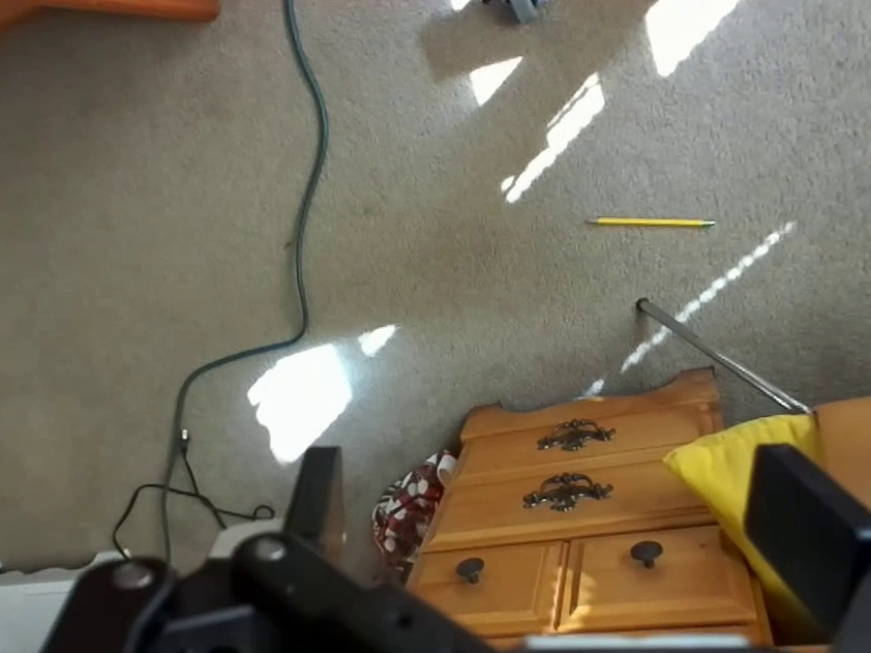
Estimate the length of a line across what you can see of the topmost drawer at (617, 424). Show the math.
Real span ≈ 34.5 cm
Opposite edges: (463, 452), (716, 407)
Span in pixels = √((716 − 463)² + (452 − 407)²) = 257 px
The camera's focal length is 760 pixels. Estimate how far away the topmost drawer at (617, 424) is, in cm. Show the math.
Depth = focal length × real span / span in pixels = 760 × 34.5 / 257 = 102.0 cm
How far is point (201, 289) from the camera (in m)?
1.301
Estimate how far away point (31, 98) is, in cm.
126.5
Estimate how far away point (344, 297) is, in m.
1.215
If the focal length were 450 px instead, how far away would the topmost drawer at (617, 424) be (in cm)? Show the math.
Depth = focal length × real span / span in pixels = 450 × 34.5 / 257 = 60.4 cm
